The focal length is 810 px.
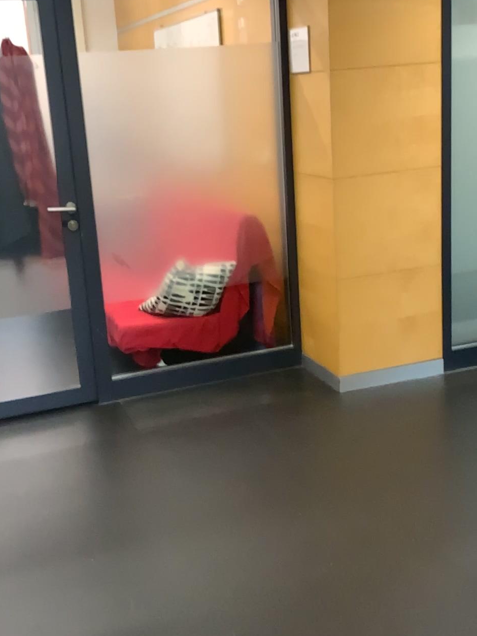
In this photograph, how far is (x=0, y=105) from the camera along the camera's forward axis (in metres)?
3.75

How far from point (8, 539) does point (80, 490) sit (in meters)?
0.40

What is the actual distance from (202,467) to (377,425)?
0.86 metres

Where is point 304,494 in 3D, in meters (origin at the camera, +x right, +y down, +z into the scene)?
(0.25, 0.67, 3.16)

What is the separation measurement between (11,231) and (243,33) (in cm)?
169

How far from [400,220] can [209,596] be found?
7.21 feet

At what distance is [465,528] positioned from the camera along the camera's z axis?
2870 mm

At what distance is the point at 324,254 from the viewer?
397 cm

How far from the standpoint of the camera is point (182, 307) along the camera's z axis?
4.28 metres

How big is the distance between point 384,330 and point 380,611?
1.93 metres

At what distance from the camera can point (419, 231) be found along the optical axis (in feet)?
13.4

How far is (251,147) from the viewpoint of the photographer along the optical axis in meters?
4.20

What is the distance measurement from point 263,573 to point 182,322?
1.86 metres

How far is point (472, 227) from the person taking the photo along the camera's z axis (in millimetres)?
4342

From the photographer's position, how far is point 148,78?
12.9 feet

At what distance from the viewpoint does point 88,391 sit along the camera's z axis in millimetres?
4164

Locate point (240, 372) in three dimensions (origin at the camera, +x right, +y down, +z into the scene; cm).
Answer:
(1, 29, 444)

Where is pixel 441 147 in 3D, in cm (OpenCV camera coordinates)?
(103, -86, 411)
